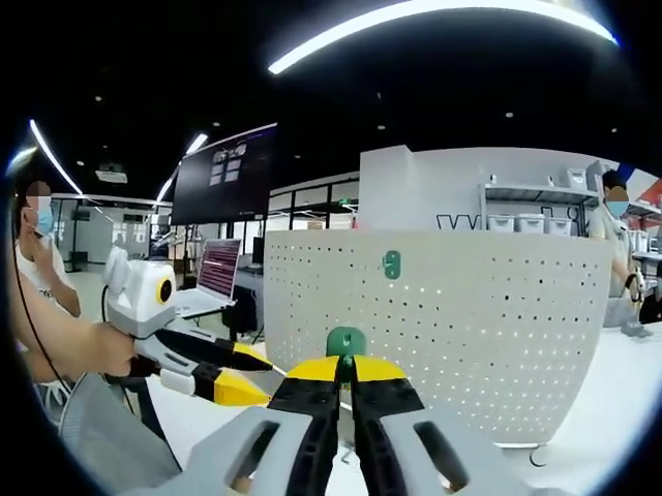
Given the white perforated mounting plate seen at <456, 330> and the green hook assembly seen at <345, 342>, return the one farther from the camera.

The white perforated mounting plate

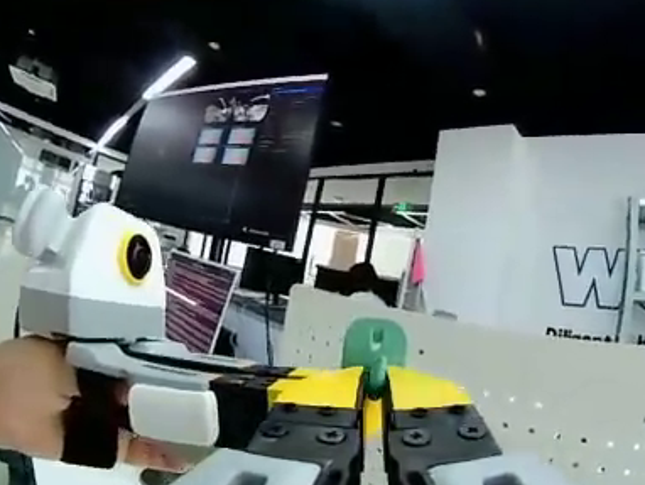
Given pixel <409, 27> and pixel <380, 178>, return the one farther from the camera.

Pixel <380, 178>

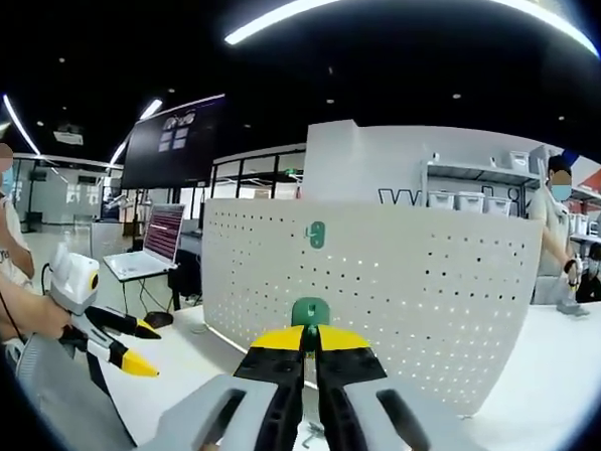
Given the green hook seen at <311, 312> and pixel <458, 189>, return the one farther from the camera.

Pixel <458, 189>

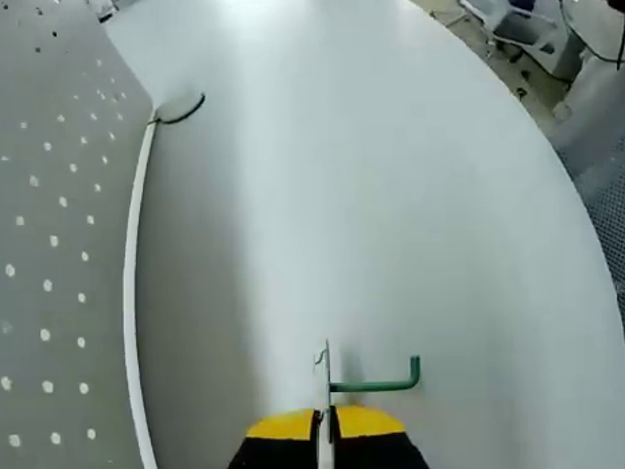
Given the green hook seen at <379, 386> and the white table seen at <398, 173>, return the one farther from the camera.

The white table

